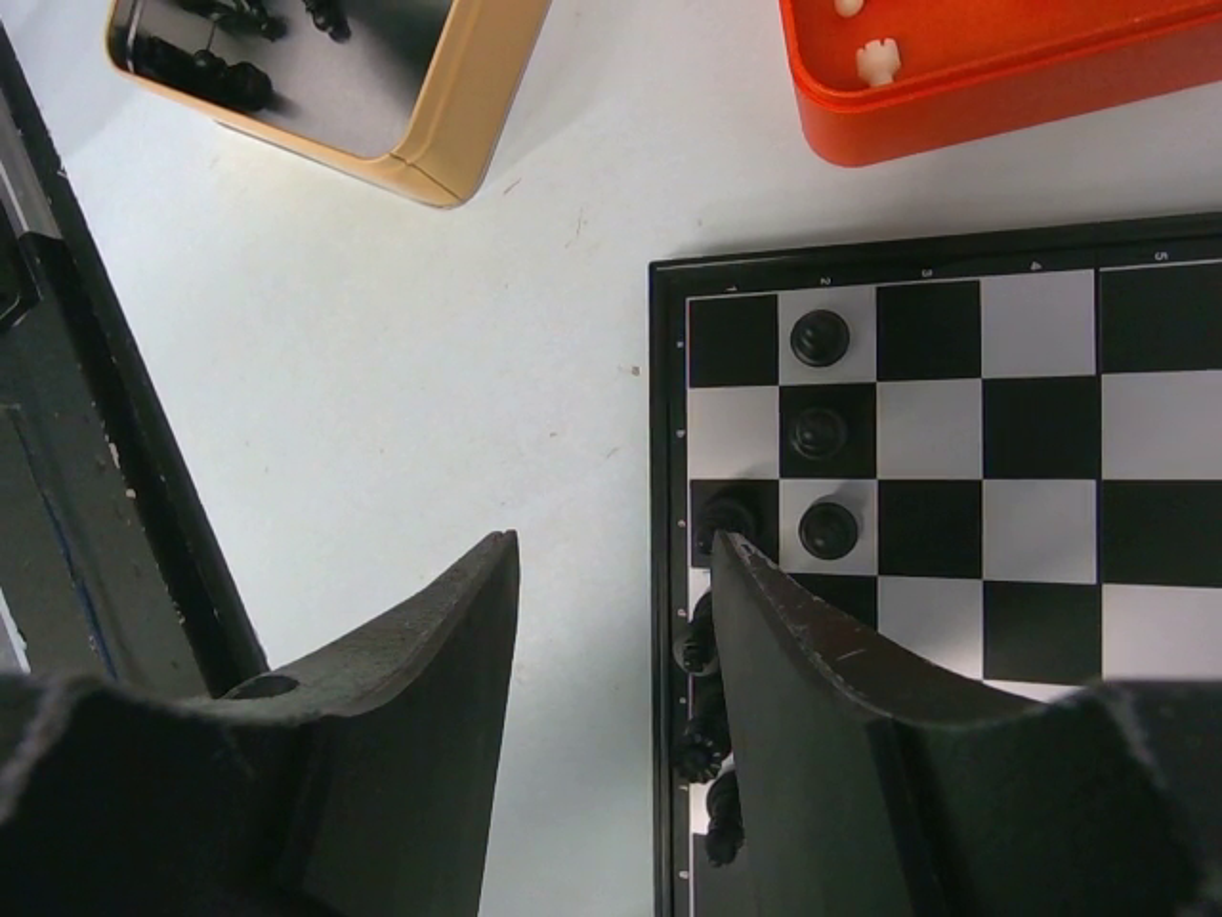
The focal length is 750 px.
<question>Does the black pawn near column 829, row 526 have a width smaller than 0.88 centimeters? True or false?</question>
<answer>false</answer>
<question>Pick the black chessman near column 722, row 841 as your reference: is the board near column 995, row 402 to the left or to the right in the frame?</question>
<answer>right</answer>
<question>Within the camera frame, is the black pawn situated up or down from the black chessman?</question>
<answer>up</answer>
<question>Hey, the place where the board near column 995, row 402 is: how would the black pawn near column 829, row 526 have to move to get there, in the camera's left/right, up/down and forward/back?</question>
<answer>right: 5.5 centimeters, up: 4.4 centimeters, back: 1.2 centimeters</answer>
